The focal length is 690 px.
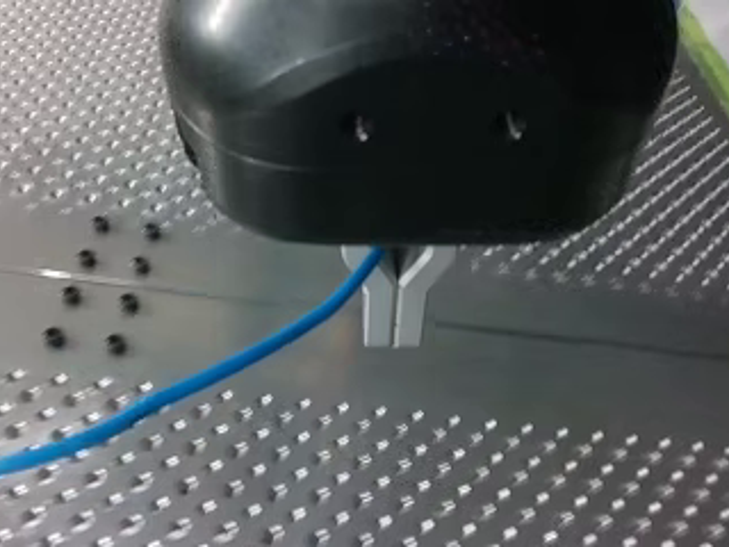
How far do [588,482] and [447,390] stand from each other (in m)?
0.084

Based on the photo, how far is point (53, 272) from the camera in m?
0.382

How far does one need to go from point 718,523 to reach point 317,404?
0.211m

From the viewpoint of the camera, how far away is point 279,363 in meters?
0.367

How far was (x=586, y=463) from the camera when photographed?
14.21 inches

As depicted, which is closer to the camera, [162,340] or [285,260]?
[162,340]

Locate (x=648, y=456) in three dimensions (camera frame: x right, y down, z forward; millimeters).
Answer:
(151, 98, 373)

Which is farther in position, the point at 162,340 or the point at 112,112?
the point at 112,112

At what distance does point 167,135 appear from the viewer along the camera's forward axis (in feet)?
1.623

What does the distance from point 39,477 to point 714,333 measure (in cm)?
40.5

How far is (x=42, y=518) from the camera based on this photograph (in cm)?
28.3

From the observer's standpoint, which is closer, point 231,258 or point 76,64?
point 231,258

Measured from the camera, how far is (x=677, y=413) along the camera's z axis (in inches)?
15.76

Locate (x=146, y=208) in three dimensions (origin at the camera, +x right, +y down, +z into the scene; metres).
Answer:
(-0.137, -0.041, 0.435)

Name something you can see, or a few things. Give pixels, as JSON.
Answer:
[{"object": "blue cable", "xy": [194, 381]}]

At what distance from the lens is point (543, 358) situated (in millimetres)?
410

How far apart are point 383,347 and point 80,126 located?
0.270m

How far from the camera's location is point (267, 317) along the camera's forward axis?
15.28 inches
